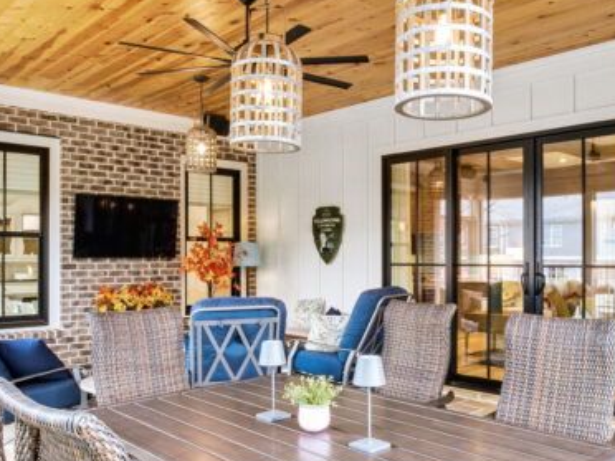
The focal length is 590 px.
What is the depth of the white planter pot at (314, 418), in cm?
203.7
